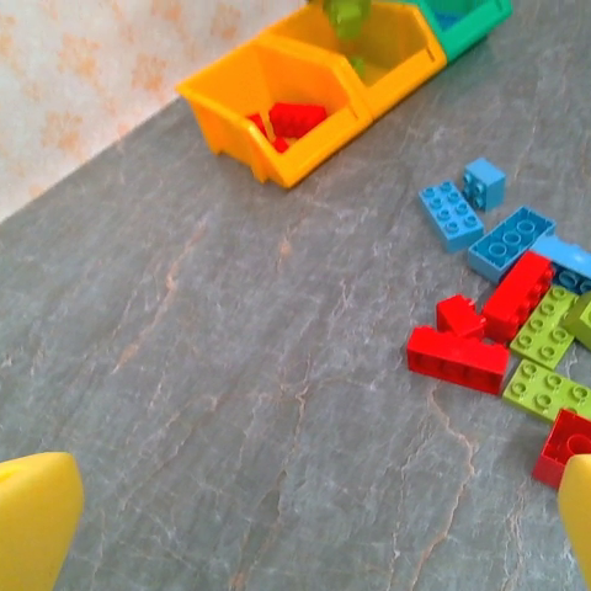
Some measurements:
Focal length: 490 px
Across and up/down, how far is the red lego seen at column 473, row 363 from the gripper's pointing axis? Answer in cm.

right: 9.9 centimetres, down: 10.2 centimetres

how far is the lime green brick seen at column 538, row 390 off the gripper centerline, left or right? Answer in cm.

right: 14.2 centimetres

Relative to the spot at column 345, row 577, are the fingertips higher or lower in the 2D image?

higher

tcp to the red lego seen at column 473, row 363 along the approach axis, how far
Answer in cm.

19.2 centimetres

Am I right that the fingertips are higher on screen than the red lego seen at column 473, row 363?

no

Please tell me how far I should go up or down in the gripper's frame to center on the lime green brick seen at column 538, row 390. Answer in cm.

down: 11.9 centimetres

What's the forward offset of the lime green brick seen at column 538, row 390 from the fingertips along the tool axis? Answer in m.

0.187 metres

